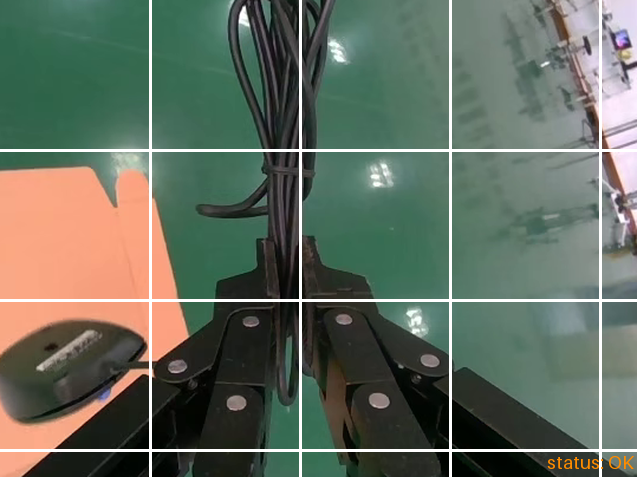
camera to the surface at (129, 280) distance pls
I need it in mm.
~549 millimetres
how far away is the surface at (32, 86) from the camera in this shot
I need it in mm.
~564 millimetres
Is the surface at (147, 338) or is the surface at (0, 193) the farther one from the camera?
The surface at (147, 338)
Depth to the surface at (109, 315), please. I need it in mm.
~516 millimetres
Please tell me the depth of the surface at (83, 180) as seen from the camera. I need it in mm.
~538 millimetres
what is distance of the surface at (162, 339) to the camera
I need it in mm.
~561 millimetres
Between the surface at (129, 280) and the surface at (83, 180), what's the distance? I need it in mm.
~121 millimetres
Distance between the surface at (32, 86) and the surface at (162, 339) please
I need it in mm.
~330 millimetres
